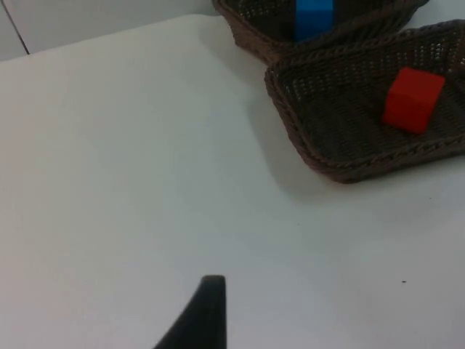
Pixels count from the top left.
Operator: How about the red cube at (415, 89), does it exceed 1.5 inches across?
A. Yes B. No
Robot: A.
